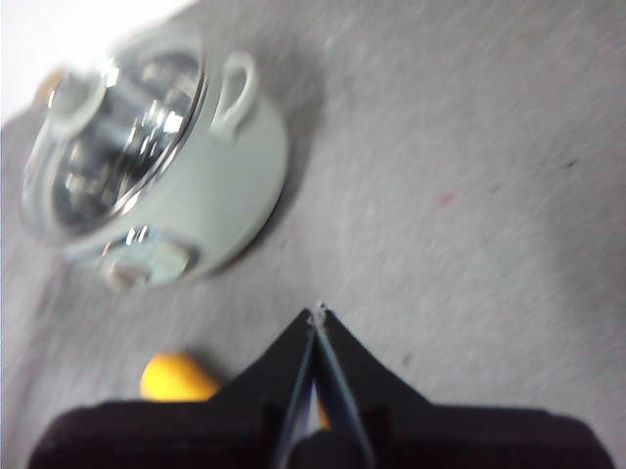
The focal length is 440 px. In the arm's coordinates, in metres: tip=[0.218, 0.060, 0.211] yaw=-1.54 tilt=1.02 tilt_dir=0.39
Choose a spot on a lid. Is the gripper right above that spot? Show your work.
Lid: pixel (76, 170)
Spot straight below the gripper: (477, 419)
Offset right in the picture ≈ -0.311 m
Offset up in the picture ≈ 0.230 m
Picture right, in the arm's axes = (cos(yaw), sin(yaw)) = (cos(-1.54), sin(-1.54)) = (0.031, -1.000)
Picture up, in the arm's axes = (-sin(yaw), cos(yaw)) = (1.000, 0.031)
Move = offset right × picture right + offset up × picture up = -0.311 × (0.031, -1.000) + 0.230 × (1.000, 0.031) = (0.220, 0.318) m
Goal = tip + move = (0.218, 0.060) + (0.220, 0.318) = (0.438, 0.378) m
Distance to move = √(0.220² + 0.318²) = 0.387 m
Lined up (within 0.02 m)? 0.387 ≥ 0.02, so no
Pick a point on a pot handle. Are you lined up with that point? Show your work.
Pot handle: pixel (233, 107)
Spot straight below the gripper: (477, 419)
Offset right in the picture ≈ -0.114 m
Offset up in the picture ≈ 0.212 m
Picture right, in the arm's axes = (cos(yaw), sin(yaw)) = (cos(-1.54), sin(-1.54)) = (0.031, -1.000)
Picture up, in the arm's axes = (-sin(yaw), cos(yaw)) = (1.000, 0.031)
Move = offset right × picture right + offset up × picture up = -0.114 × (0.031, -1.000) + 0.212 × (1.000, 0.031) = (0.208, 0.121) m
Goal = tip + move = (0.218, 0.060) + (0.208, 0.121) = (0.426, 0.181) m
Distance to move = √(0.208² + 0.121²) = 0.241 m
Lined up (within 0.02 m)? 0.241 ≥ 0.02, so no
